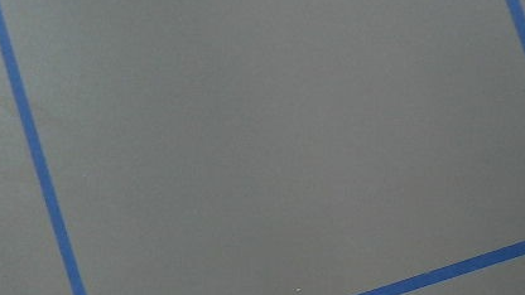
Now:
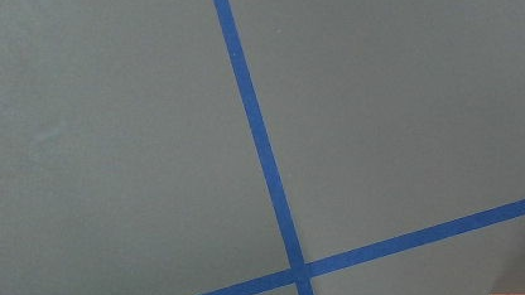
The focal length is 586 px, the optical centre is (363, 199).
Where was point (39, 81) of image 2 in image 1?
out of view
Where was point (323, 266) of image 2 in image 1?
out of view
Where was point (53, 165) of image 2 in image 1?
out of view
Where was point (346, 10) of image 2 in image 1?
[141, 157]
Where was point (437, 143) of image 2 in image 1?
[218, 270]
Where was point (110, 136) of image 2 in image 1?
out of view
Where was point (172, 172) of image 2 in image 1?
out of view
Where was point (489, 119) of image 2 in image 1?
[261, 249]
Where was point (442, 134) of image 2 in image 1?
[222, 262]
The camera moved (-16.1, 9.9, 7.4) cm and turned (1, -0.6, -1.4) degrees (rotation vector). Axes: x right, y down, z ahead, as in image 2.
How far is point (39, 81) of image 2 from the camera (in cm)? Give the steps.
In image 1: out of view, so can't triangulate
Depth by eye ≈ 40.8 cm
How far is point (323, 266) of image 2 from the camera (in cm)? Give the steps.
In image 1: out of view, so can't triangulate
Depth by eye ≈ 39.0 cm
